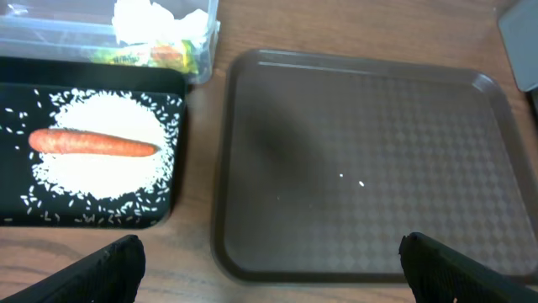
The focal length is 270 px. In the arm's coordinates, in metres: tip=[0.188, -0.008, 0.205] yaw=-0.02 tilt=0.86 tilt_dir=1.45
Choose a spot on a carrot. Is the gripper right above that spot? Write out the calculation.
Carrot: pixel (51, 141)
Spot straight below the gripper: (245, 260)
Offset right in the image ~ -0.216 m
Offset up in the image ~ 0.116 m
Image right, in the arm's axes = (cos(yaw), sin(yaw)) = (cos(-0.02), sin(-0.02)) = (1.000, -0.020)
Image up, in the arm's axes = (-sin(yaw), cos(yaw)) = (0.020, 1.000)
Move = offset right * image right + offset up * image up = -0.216 * (1.000, -0.020) + 0.116 * (0.020, 1.000) = (-0.214, 0.120) m
Goal = tip + move = (0.188, -0.008) + (-0.214, 0.120) = (-0.026, 0.112) m
Distance to move = sqrt((-0.214)**2 + 0.120**2) = 0.245 m
Lined up (within 0.02 m)? 0.245 >= 0.02, so no
